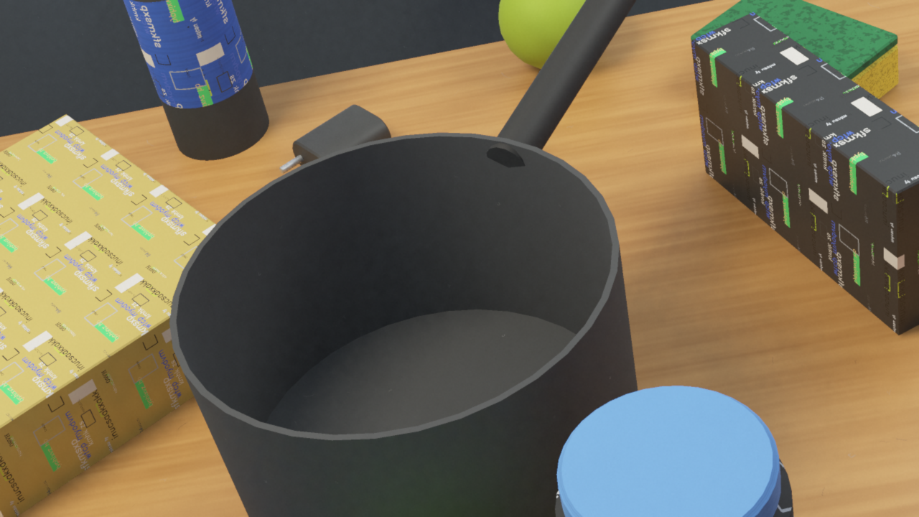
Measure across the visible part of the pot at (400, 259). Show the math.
Real span ≈ 19.9 cm
Opposite edges: (188, 260), (621, 258)
Apparent span = √((621 − 188)² + (260 − 258)²) = 433 px
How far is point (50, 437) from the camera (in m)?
0.803
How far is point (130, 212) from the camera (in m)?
0.893
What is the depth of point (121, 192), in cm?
90.9
